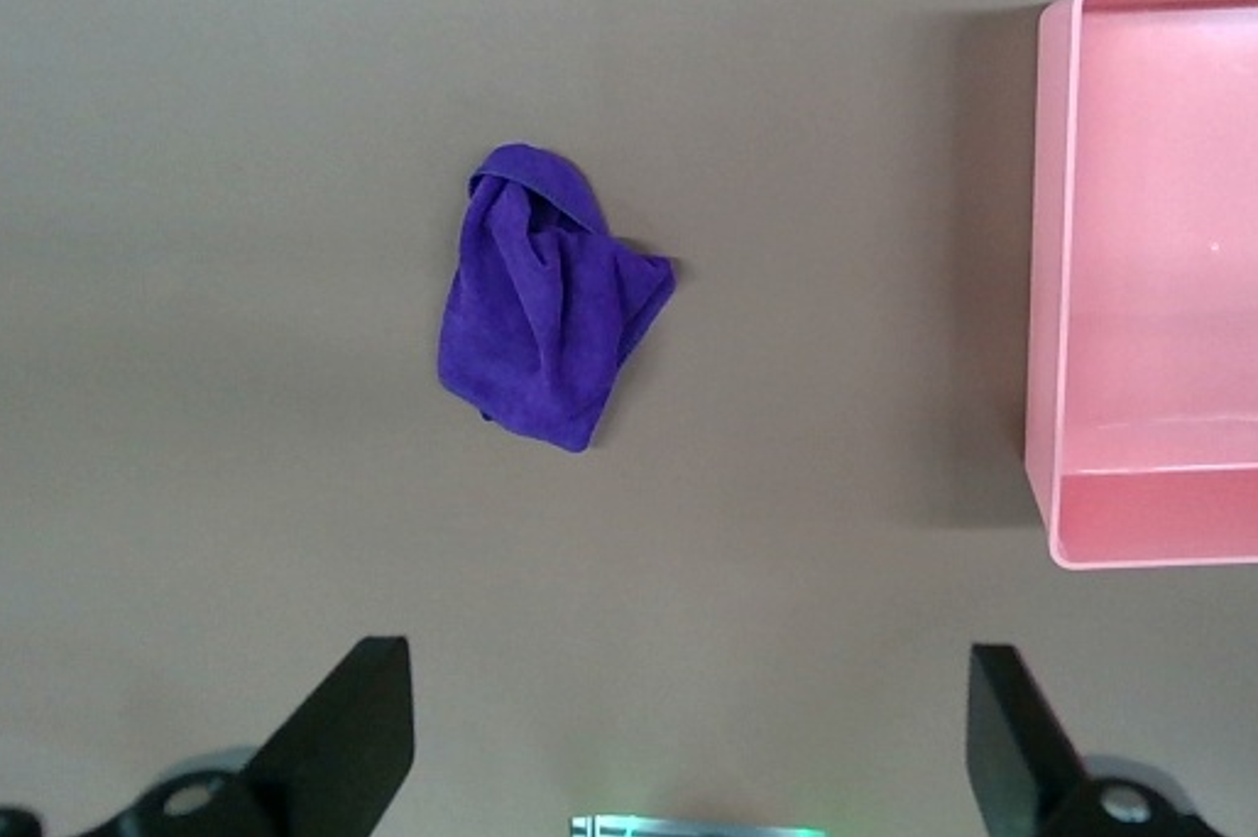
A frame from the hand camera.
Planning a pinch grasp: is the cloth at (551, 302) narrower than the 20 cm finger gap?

yes

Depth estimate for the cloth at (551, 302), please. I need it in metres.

0.552 m

